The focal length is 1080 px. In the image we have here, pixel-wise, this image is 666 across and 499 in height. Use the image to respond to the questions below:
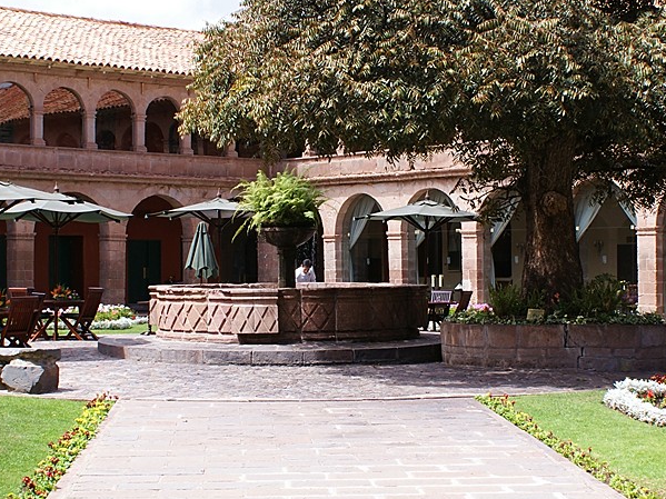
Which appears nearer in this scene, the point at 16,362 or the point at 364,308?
the point at 16,362

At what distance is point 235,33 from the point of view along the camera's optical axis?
1442 cm

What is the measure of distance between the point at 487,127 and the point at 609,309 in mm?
3103

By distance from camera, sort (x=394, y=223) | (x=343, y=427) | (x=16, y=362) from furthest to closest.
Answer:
(x=394, y=223), (x=16, y=362), (x=343, y=427)

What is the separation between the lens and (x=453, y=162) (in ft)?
89.7

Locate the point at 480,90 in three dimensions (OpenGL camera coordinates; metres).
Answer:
(1.64, 1.76, -11.85)

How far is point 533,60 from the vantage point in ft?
39.0

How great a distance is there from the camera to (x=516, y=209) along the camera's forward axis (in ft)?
55.0

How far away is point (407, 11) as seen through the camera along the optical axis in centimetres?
1265

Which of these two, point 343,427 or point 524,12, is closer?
point 343,427

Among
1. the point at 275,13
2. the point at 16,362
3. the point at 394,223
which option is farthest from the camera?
the point at 394,223

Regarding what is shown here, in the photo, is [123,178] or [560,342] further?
[123,178]

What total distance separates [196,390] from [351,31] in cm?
457

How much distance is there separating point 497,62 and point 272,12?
131 inches

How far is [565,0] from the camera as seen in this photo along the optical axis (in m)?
12.2

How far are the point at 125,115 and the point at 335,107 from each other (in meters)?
23.2

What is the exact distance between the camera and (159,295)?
657 inches

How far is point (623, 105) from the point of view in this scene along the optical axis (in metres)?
12.3

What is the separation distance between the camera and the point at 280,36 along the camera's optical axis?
543 inches

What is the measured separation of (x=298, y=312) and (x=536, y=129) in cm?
438

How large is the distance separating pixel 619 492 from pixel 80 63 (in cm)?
2454

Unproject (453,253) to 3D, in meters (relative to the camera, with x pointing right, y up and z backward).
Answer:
(3.62, -0.13, -32.37)

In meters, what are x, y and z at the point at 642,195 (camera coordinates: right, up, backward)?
(4.70, 0.83, -16.24)
